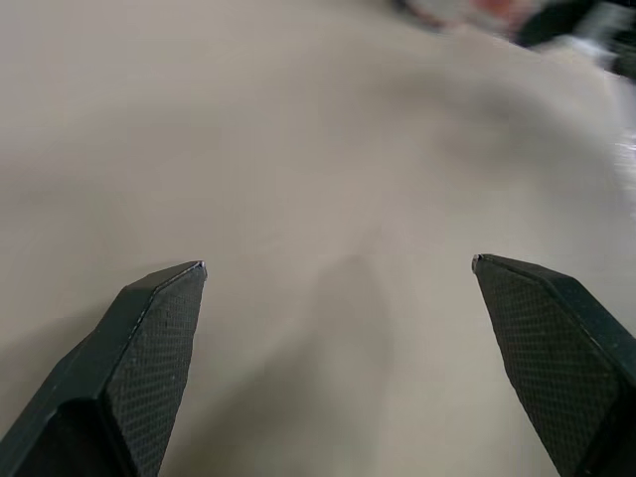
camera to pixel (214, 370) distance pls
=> Somewhere near 9.0 cm.
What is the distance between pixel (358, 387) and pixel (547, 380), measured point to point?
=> ~4.7 cm
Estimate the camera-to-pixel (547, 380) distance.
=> 7.1 cm.
